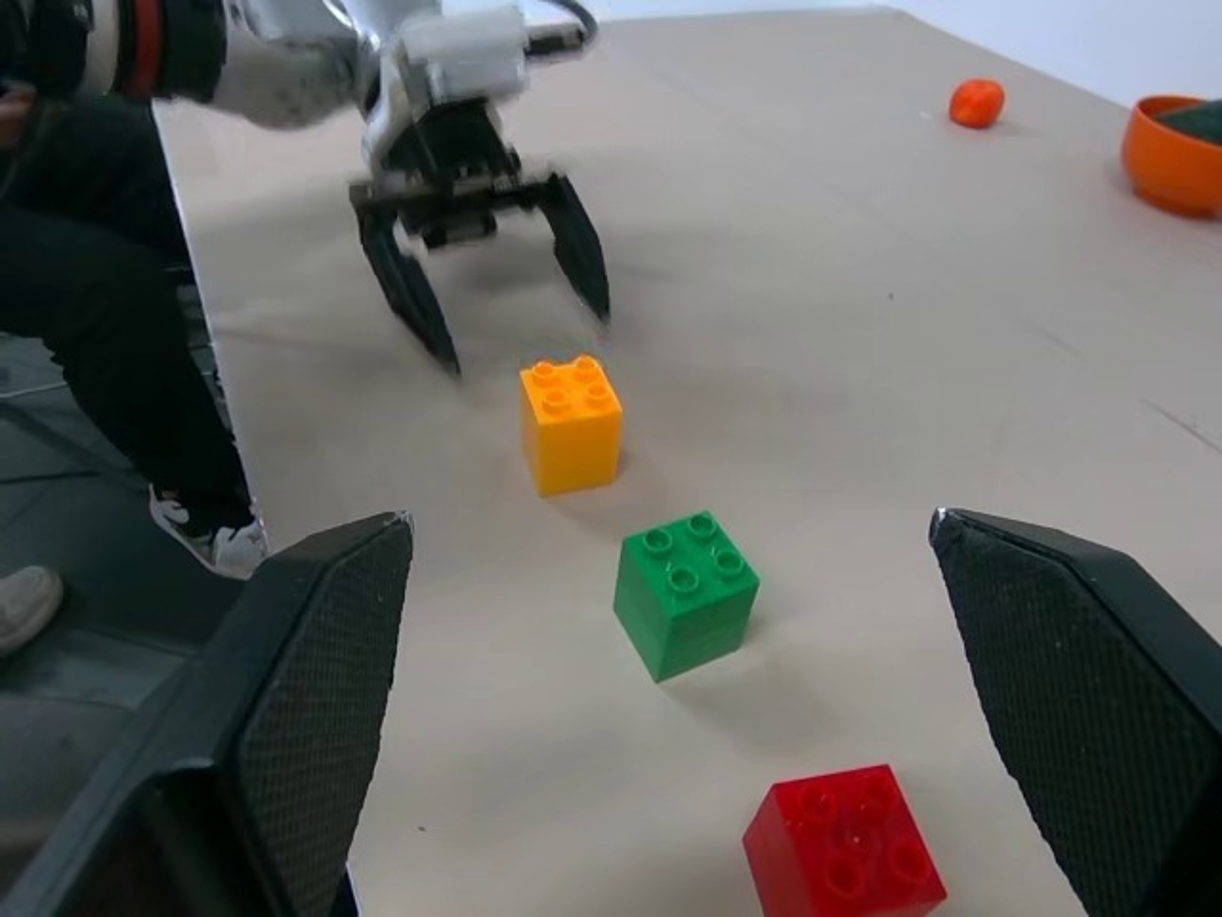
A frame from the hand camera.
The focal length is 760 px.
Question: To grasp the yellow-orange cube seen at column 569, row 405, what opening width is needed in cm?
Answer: 3.8 cm

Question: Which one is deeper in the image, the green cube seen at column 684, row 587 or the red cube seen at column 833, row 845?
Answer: The green cube

